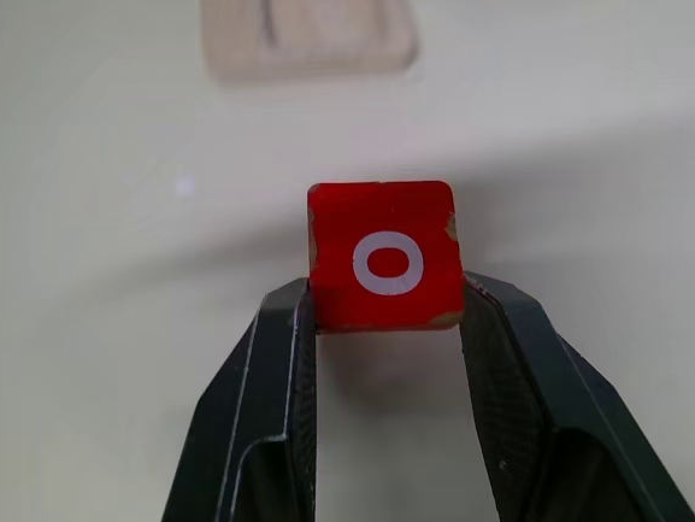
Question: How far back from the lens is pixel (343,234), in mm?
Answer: Roughly 99 mm from the viewpoint.

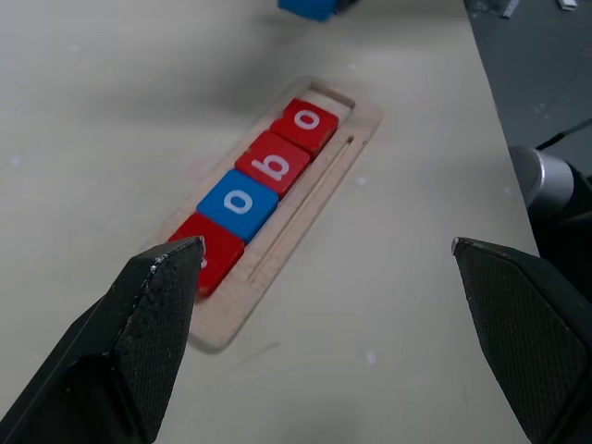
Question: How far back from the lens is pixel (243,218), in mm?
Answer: Roughly 177 mm from the viewpoint.

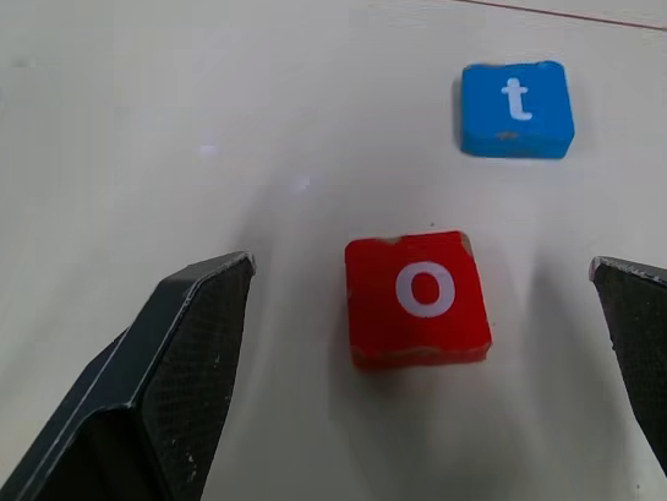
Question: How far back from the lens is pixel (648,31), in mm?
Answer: Roughly 161 mm from the viewpoint.

